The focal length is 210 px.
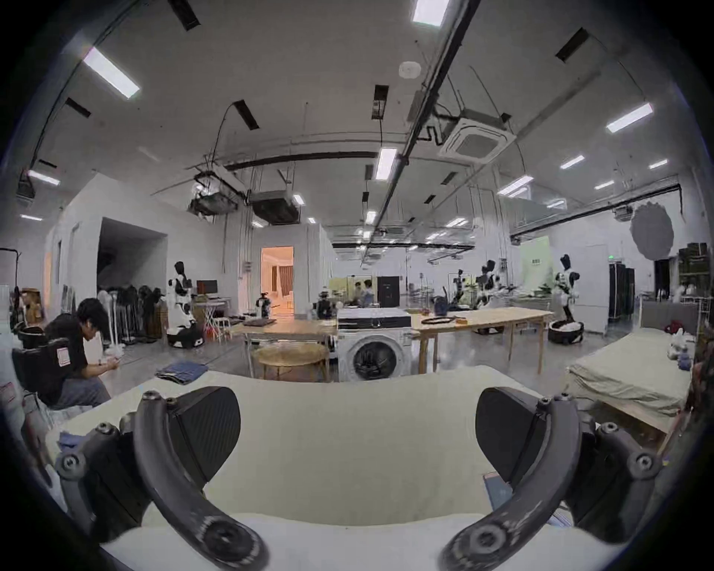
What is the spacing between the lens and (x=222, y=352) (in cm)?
295.1

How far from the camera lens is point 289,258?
21.527 feet

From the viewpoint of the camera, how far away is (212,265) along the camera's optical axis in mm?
5203

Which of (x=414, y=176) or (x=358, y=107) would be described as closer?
(x=358, y=107)

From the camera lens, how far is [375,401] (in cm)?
86.2

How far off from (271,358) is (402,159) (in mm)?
4212

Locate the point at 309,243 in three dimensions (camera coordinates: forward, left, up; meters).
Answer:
(6.442, 1.497, 1.322)

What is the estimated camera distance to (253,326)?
1724mm

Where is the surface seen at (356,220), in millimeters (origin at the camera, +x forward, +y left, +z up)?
(8651, 6, 2750)

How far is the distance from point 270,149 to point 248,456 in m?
6.545

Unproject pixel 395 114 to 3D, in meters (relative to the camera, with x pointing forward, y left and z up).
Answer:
(4.051, -0.951, 4.236)

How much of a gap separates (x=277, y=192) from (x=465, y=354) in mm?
5536

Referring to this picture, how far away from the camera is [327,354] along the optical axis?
1.914 m

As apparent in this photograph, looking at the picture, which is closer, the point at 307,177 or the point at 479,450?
the point at 479,450

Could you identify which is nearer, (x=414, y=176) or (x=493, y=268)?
(x=493, y=268)

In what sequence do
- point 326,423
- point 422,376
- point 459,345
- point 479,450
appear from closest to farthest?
point 479,450 → point 326,423 → point 422,376 → point 459,345

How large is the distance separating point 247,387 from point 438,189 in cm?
921.4

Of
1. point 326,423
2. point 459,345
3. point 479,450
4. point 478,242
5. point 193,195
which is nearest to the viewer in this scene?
point 479,450

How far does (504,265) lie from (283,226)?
23.750ft

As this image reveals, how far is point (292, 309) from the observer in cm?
648.1

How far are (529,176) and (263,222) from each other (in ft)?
24.937

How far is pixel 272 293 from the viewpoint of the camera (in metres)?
6.491

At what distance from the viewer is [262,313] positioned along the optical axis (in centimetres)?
360.1
